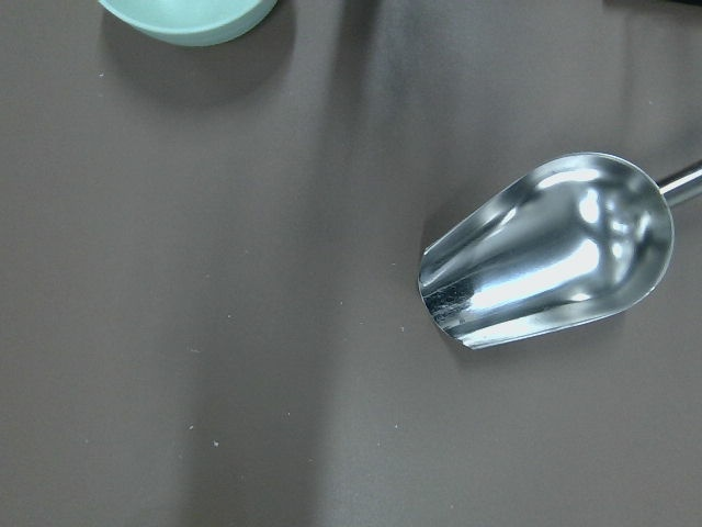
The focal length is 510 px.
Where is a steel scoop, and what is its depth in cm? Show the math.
Pixel: (550, 251)
Edges: (418, 284), (670, 213)
Span in the image = sqrt((670 - 418)^2 + (284 - 213)^2) = 262 px
Real span: about 15.6 cm
Distance from the camera = focal length * real span / span in the image = 510 * 15.6 / 262 = 30.4 cm
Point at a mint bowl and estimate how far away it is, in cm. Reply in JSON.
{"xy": [188, 17], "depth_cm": 34.7}
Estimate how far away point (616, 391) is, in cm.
32.8
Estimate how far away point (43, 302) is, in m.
0.34
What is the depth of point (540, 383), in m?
0.33
